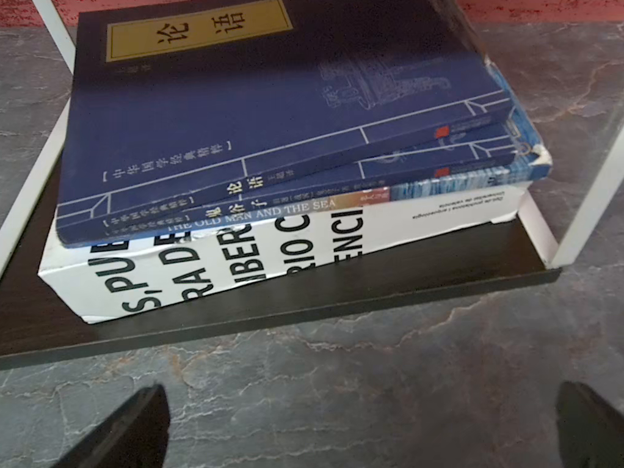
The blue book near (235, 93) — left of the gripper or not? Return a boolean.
True
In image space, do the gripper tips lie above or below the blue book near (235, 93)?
Below
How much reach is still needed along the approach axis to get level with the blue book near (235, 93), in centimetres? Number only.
11.8
